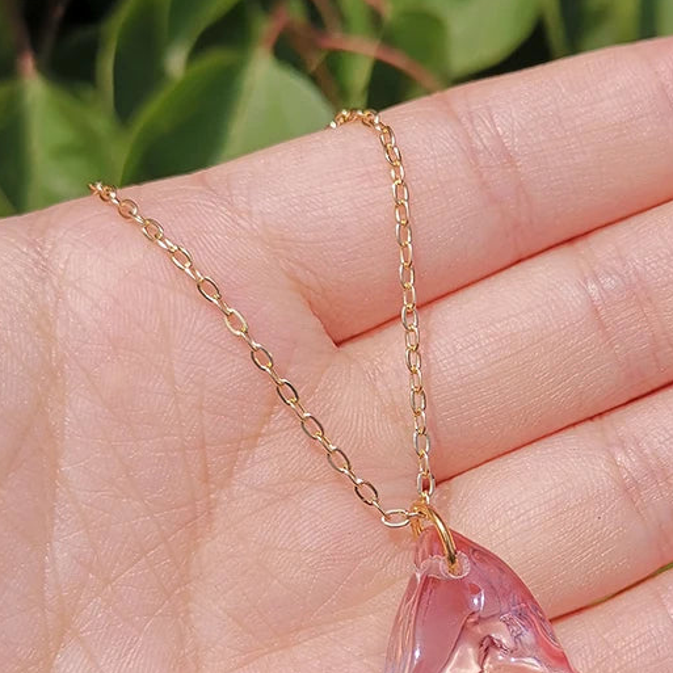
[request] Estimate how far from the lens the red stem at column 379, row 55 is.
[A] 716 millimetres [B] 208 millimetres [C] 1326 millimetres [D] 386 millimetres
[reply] D
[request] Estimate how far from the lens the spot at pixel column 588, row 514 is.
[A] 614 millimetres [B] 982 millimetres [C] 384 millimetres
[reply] C
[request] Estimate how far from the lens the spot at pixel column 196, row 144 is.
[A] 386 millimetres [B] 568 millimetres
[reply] A
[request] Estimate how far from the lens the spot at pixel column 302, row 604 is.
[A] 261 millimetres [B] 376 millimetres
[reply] B
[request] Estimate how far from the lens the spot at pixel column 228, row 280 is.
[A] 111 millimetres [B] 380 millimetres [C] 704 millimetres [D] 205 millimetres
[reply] B
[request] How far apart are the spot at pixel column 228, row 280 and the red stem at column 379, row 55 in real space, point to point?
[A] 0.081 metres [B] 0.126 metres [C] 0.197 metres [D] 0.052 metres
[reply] D
